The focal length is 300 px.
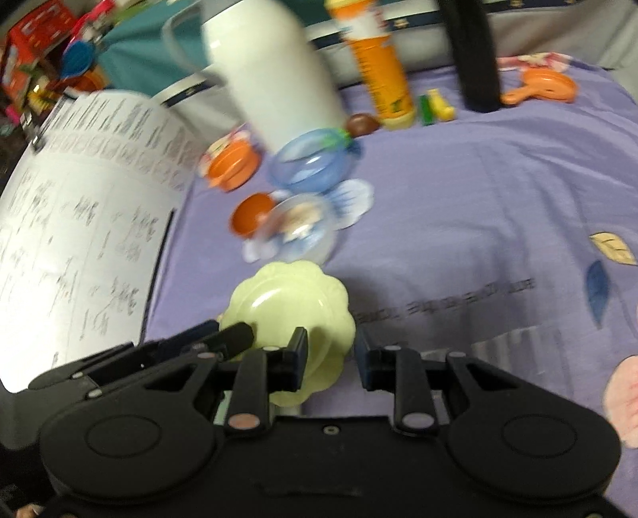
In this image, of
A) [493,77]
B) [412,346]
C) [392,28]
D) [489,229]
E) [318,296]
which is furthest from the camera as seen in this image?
[392,28]

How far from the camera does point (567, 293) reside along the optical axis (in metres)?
0.181

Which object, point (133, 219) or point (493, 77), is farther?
point (133, 219)

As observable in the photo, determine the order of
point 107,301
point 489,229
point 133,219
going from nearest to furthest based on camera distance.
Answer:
point 489,229 < point 107,301 < point 133,219

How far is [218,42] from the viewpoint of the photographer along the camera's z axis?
27.8 centimetres

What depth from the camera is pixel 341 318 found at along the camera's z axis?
0.525 feet

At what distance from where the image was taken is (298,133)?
394 mm

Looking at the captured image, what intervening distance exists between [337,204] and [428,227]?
0.114m

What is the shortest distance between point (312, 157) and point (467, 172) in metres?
0.220

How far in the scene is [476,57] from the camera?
26.4cm

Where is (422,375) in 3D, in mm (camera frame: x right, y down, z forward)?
(26, 31, 76)

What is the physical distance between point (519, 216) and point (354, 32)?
0.264 m

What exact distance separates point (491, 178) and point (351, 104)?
280mm

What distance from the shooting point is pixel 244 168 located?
444 millimetres

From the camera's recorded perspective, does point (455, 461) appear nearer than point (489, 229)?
Yes

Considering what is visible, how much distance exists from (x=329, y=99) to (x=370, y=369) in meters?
0.398

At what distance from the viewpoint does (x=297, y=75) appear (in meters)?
0.331

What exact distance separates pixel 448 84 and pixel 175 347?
0.497 m

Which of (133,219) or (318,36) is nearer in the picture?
(318,36)

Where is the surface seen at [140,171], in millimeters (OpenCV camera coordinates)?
(-357, -173, 454)

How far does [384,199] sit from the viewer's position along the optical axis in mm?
316

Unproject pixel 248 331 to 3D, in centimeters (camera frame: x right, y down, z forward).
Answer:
(-5.1, 4.3, 17.7)

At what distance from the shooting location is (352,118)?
0.386 m
